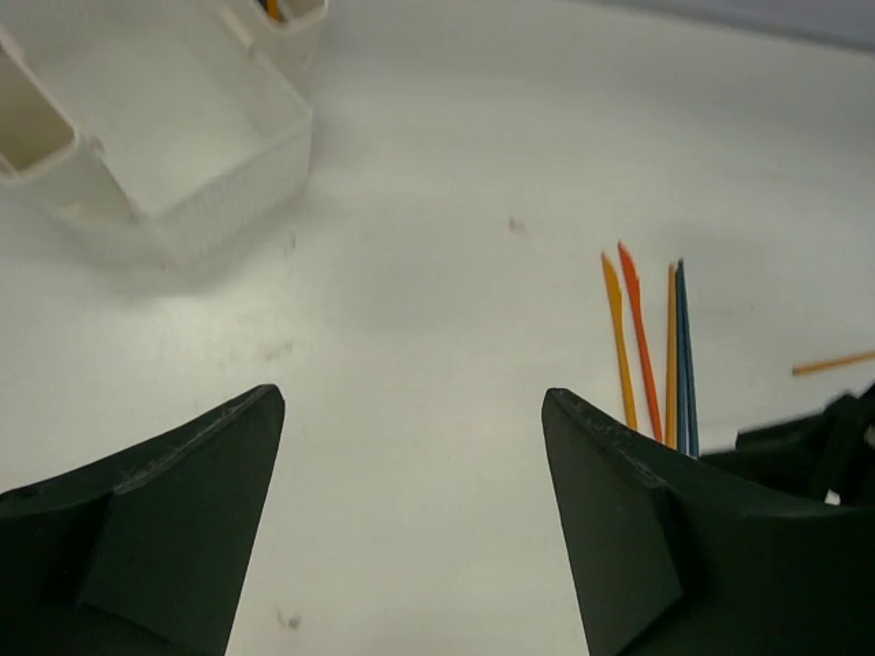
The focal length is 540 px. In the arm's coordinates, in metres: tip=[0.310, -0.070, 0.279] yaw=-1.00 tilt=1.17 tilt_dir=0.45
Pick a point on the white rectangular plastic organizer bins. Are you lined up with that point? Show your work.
White rectangular plastic organizer bins: pixel (233, 205)
Where the gripper would land if it went straight down: (326, 450)
Error right in the picture ~ -0.077 m
Error up in the picture ~ 0.156 m
Picture right, in the arm's axes = (cos(yaw), sin(yaw)) = (cos(-1.00), sin(-1.00)) = (0.540, -0.841)
Picture up, in the arm's axes = (-sin(yaw), cos(yaw)) = (0.841, 0.540)
Move = error right * picture right + error up * picture up = -0.077 * (0.540, -0.841) + 0.156 * (0.841, 0.540) = (0.090, 0.149) m
New position = tip + move = (0.310, -0.070) + (0.090, 0.149) = (0.400, 0.079) m
Length of the move = sqrt(0.090**2 + 0.149**2) = 0.174 m
Lined up (within 0.02 m)? 0.174 >= 0.02, so no
